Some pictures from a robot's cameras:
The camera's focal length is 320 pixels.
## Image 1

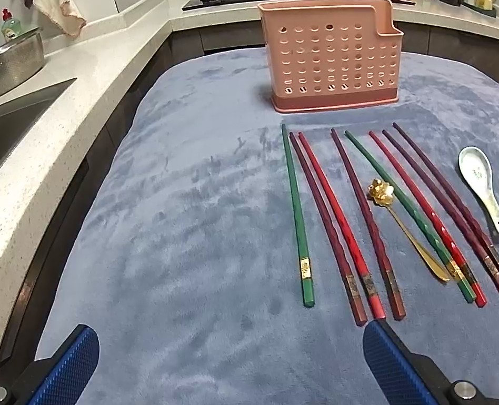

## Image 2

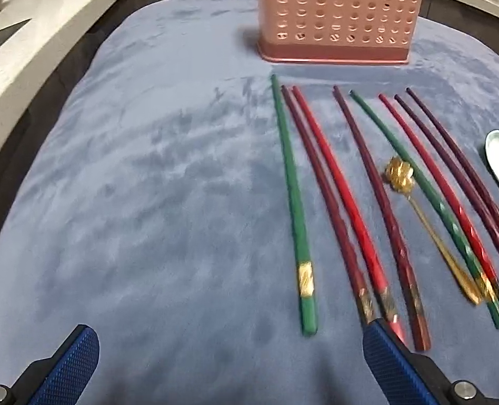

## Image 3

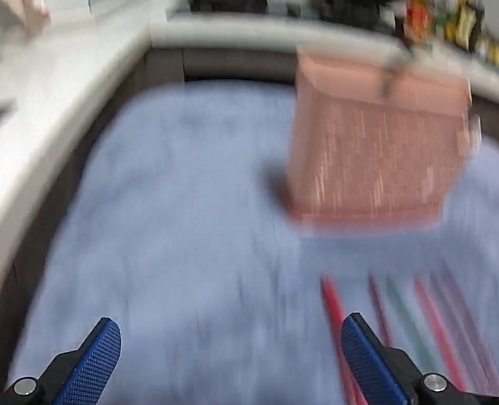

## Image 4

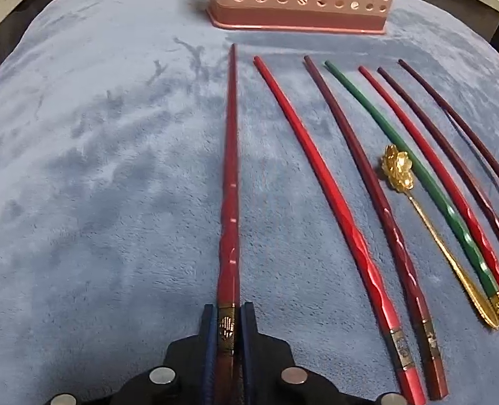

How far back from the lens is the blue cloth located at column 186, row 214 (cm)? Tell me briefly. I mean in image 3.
Depth: 29.8 cm.
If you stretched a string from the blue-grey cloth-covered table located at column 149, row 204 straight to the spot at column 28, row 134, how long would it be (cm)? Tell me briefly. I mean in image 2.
They're about 20.4 cm apart.
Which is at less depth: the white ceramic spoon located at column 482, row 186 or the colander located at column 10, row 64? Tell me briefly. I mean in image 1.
The white ceramic spoon, I think.
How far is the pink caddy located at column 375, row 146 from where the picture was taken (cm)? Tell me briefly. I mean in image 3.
The camera is 24.0 cm from the pink caddy located at column 375, row 146.
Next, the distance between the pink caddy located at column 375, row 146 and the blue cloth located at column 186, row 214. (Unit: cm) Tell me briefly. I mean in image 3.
Somewhere around 17.8 cm.
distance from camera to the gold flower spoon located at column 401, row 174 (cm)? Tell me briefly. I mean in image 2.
Looks like 21.5 cm.
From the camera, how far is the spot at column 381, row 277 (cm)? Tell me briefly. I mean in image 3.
Roughly 26.1 cm.
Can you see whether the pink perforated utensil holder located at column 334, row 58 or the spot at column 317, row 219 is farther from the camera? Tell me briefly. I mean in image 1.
The more distant is the pink perforated utensil holder located at column 334, row 58.
